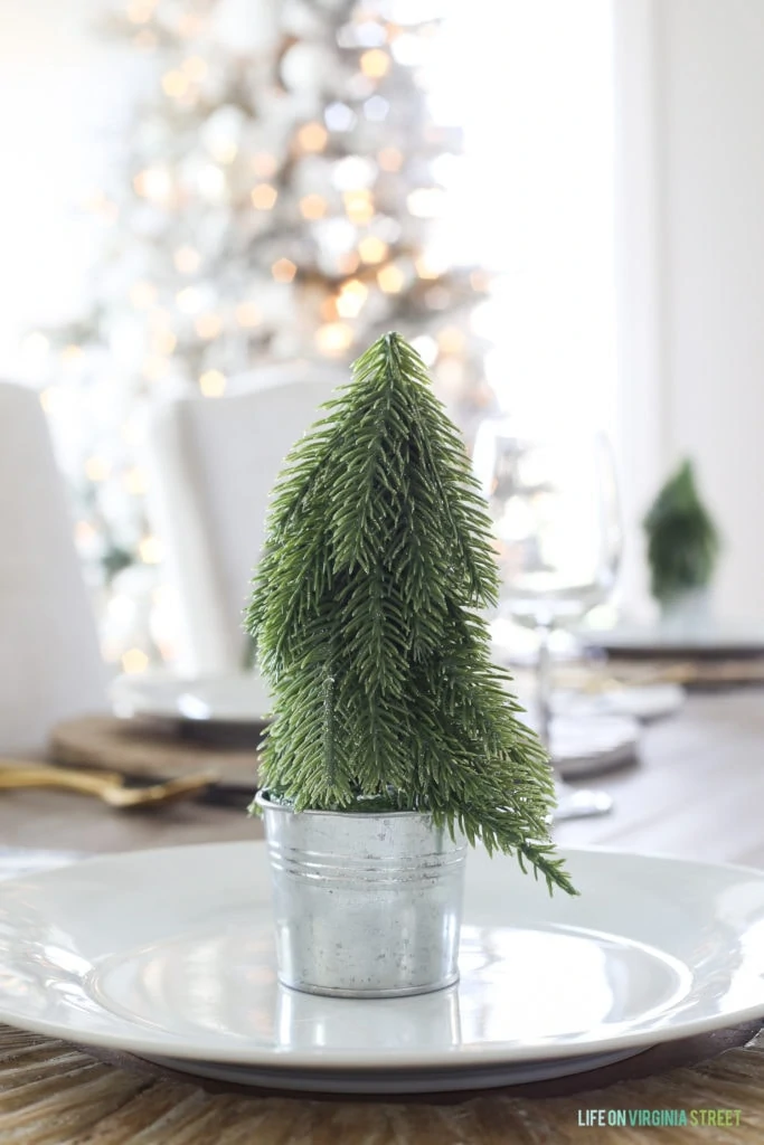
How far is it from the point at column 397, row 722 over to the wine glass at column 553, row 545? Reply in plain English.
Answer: approx 17.9in
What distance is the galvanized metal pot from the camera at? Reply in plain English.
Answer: Its depth is about 34.8in.
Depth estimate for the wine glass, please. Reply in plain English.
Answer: It's about 51.8in away.
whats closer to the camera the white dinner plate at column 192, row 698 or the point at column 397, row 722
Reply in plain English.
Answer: The point at column 397, row 722 is closer to the camera.
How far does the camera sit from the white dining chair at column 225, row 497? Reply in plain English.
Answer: The depth is 87.0in.
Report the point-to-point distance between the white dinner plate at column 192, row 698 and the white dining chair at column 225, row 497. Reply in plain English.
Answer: I get 30.3in.
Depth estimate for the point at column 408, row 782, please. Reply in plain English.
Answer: Close to 34.6in.
